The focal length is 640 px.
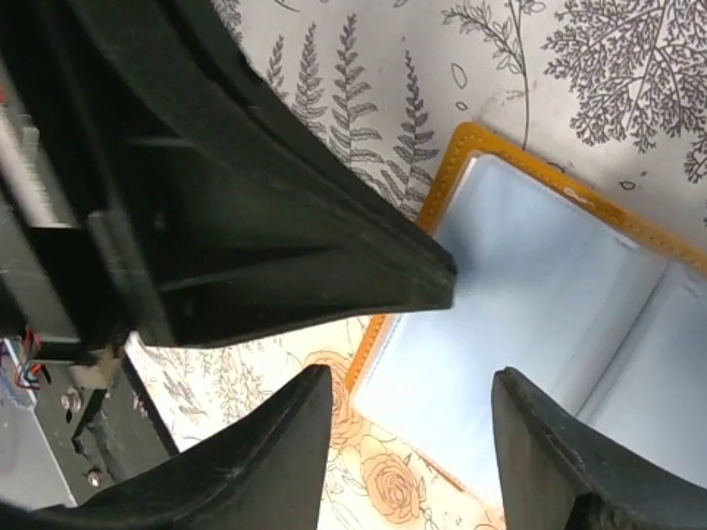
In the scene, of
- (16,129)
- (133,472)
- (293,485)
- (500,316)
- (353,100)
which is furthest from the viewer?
(133,472)

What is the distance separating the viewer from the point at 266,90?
0.165m

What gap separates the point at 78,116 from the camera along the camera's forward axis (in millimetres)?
132

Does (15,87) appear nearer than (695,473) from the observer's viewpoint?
Yes

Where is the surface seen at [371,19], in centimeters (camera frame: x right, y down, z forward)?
(0.6, -8.2, 21.7)

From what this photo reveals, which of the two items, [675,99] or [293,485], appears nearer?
[293,485]

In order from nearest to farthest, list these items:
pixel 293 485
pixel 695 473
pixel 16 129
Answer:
pixel 293 485, pixel 16 129, pixel 695 473

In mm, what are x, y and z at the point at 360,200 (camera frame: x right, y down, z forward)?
(2, -17, 166)

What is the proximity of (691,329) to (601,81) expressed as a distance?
2.70 inches

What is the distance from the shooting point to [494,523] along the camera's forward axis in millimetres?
199

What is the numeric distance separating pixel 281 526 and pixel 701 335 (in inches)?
4.25

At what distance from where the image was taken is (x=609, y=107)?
164 mm

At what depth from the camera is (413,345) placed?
0.646 ft

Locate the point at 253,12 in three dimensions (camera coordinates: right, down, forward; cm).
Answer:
(-3.8, -9.8, 25.8)

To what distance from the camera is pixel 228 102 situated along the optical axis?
14.7 cm

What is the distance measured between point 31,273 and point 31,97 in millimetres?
42

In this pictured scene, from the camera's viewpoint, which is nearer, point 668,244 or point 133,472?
point 668,244

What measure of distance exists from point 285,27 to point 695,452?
0.200 metres

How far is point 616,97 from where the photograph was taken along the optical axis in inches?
6.37

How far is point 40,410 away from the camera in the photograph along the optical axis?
436 mm

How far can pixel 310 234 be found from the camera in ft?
0.542

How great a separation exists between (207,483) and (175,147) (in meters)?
0.090

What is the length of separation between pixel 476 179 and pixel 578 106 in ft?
0.110
